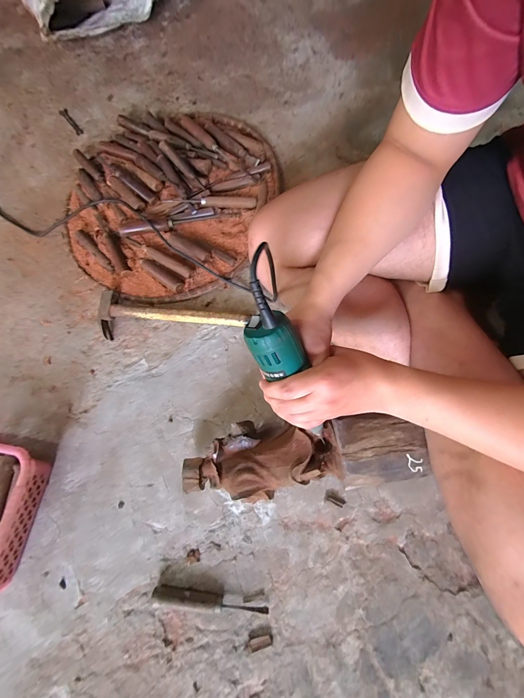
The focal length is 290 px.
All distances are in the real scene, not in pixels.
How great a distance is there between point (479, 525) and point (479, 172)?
17.39 inches

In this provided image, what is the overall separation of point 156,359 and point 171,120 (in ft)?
1.965

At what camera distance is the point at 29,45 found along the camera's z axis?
0.778m

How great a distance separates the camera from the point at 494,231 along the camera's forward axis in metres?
0.388

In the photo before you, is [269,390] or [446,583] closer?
[269,390]

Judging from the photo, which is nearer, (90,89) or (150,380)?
(150,380)

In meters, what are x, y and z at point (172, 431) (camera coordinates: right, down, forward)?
(-0.159, 0.144, 0.533)

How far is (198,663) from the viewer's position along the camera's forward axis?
1.470 feet

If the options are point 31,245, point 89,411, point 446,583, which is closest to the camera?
point 446,583

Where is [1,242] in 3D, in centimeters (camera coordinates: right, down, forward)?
(-59.8, -24.7, 67.2)

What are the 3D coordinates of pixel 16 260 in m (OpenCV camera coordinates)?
(-0.552, -0.203, 0.659)

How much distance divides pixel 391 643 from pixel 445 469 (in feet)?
0.961

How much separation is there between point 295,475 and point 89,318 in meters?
0.512

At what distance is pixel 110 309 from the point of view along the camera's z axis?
582 millimetres

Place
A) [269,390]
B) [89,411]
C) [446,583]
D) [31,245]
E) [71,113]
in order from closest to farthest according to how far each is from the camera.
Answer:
[269,390], [446,583], [89,411], [31,245], [71,113]

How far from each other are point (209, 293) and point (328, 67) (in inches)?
27.03

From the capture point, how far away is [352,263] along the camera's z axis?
351 millimetres

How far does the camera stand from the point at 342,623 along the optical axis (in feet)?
1.460

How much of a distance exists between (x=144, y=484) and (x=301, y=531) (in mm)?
270

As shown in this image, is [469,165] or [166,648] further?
[166,648]

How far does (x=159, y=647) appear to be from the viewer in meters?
0.456

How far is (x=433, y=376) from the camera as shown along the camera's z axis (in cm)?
29.4

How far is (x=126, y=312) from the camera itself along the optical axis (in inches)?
22.80
